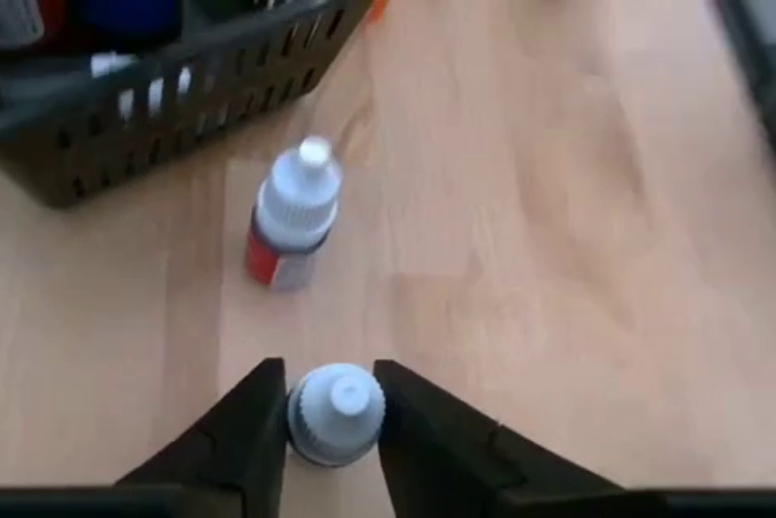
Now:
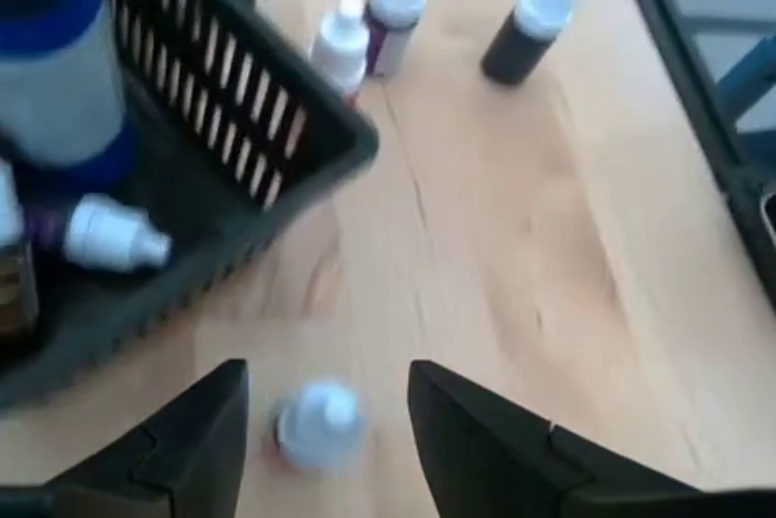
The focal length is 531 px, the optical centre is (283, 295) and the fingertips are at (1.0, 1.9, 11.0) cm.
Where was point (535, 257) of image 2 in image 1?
[564, 138]
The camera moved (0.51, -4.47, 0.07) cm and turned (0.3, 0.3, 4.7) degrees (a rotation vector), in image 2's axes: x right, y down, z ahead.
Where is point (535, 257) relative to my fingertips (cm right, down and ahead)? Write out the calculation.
Same point in image 1: (564, 138)
Lens distortion: small
Without the rotation = (564, 138) rotated by (-0.3, -0.3, -4.7) degrees = (546, 119)
Shift in y = 119 − 257 = -138 px
Pixels from centre = 119 − 295 = -176 px
Depth = (focal length × move down − pixels from centre × move ahead) ÷ shift = (531 × (-4.47) − (-176) × 0.07) ÷ (-138) = (-2373.57 − (-12.32)) ÷ (-138) = -2361.25 ÷ (-138) = 17.1 cm
Right of the camera = (x − centre x) × depth ÷ focal length = (535 − 283) × 17.1 ÷ 531 = 8.1 cm
Down from the camera = (y − centre y) × depth ÷ focal length = (257 − 295) × 17.1 ÷ 531 = -1.2 cm
From the fingertips = (right, down, depth) − fingertips = (8.1, -1.2, 17.1) − (1.0, 1.9, 11.0) = (7.1, -3.1, 6.1) cm
Would closing now pinch that exact spot? no
